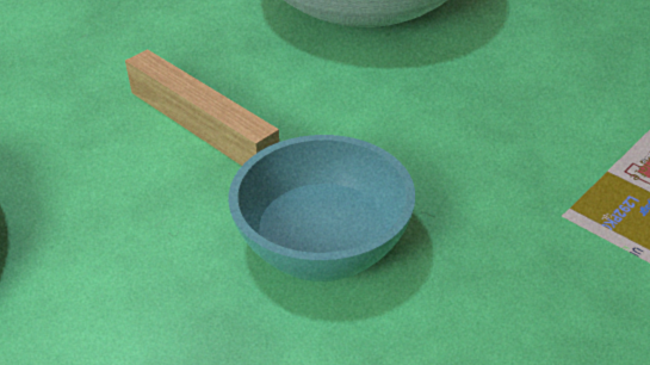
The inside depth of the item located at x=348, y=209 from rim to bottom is 2.1 centimetres.
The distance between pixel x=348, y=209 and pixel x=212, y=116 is 8.7 centimetres.
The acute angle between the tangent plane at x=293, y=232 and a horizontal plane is 0 deg.
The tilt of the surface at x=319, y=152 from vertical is 16 deg.
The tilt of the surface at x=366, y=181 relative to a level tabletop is 62 deg.
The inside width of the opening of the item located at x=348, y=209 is 7.4 centimetres.
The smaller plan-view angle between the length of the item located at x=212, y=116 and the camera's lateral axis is 44 deg.
